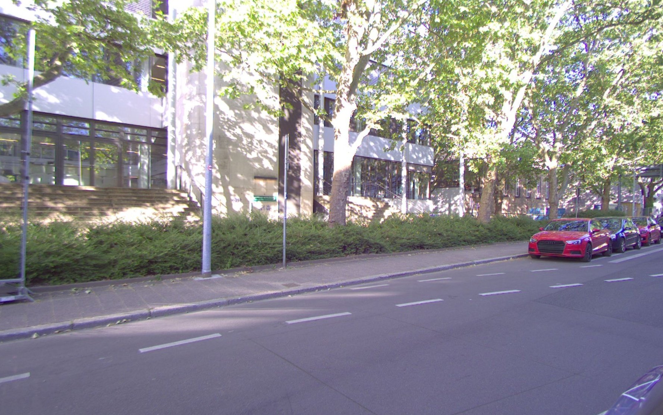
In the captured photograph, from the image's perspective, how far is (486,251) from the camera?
13434 mm

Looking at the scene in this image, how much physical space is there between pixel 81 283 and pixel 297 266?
4.55 meters

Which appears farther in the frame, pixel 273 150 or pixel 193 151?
pixel 273 150

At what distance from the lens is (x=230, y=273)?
8.40 m

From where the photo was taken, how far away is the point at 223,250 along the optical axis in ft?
29.4

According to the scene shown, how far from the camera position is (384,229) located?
43.3 ft

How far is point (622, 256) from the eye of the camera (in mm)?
12843

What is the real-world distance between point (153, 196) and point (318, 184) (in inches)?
352

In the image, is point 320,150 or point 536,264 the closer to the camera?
point 536,264

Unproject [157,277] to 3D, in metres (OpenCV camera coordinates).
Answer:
(-3.51, 1.35, 7.52)

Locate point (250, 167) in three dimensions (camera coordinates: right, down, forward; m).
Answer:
(-3.85, -1.83, 17.63)

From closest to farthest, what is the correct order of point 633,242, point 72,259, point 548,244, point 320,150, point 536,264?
point 72,259, point 536,264, point 548,244, point 633,242, point 320,150

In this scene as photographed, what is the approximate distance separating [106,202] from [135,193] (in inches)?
60.5

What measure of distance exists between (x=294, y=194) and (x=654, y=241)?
779 inches

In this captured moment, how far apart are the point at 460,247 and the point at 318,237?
21.5 ft

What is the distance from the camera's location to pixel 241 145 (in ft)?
56.8

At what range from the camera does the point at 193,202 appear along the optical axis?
1660 centimetres

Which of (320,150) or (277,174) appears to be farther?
(320,150)

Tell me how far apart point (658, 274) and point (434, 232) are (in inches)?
263

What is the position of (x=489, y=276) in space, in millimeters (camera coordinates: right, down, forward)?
(3793, 1591, 8855)

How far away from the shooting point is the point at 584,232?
12.2 m

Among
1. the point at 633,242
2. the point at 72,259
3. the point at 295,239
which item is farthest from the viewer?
the point at 633,242

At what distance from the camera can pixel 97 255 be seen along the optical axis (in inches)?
291
